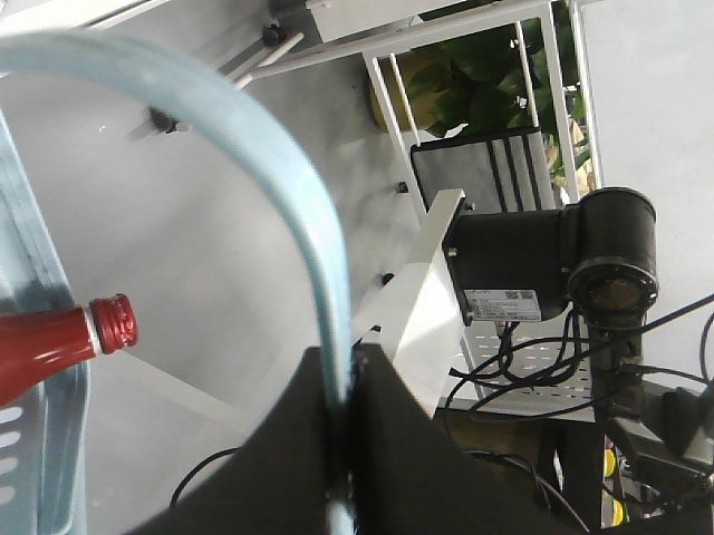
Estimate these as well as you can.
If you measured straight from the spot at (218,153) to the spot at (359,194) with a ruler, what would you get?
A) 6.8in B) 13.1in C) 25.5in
C
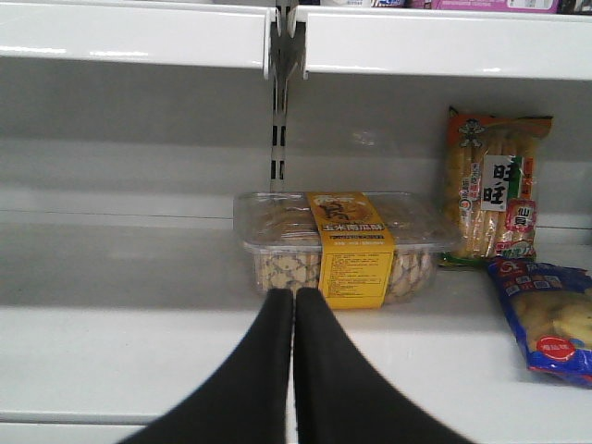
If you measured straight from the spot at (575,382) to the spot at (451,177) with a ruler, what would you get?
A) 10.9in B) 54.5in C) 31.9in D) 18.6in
A
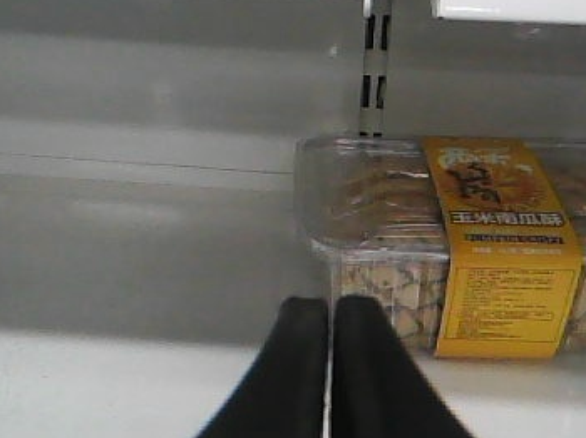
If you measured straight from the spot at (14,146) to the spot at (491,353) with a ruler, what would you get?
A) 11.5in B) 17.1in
B
